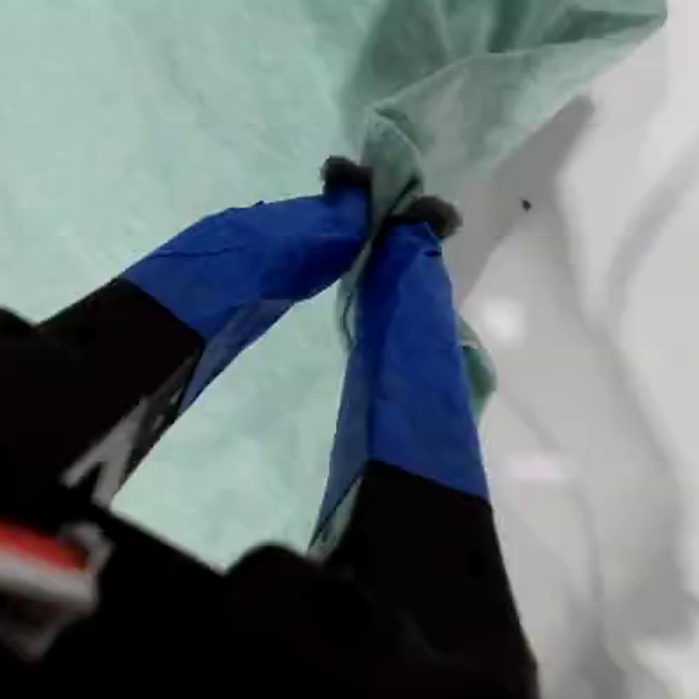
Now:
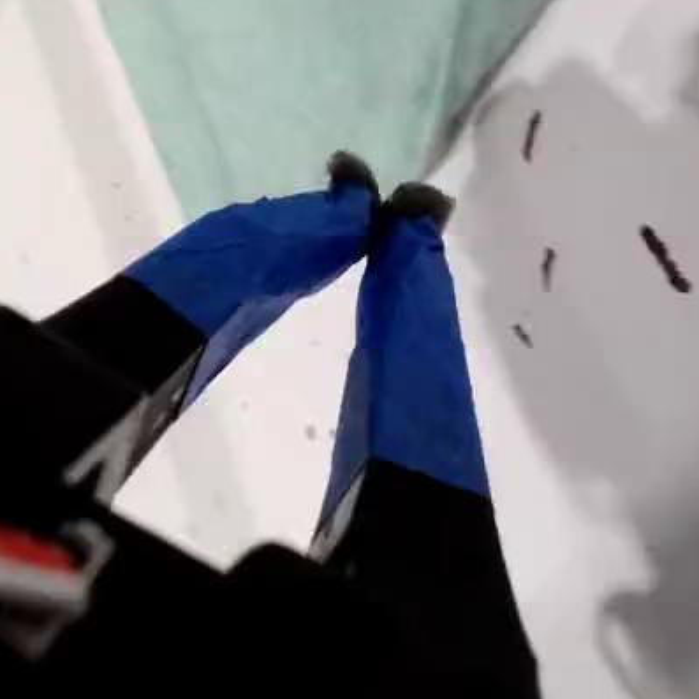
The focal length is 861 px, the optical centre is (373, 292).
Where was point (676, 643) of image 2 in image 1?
out of view
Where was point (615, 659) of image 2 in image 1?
out of view
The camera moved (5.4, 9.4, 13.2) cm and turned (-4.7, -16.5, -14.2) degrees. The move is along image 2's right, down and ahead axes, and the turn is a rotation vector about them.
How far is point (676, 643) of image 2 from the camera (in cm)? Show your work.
In image 1: out of view, so can't triangulate
Depth ≈ 19.2 cm
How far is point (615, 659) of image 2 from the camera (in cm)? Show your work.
In image 1: out of view, so can't triangulate
Depth ≈ 20.3 cm
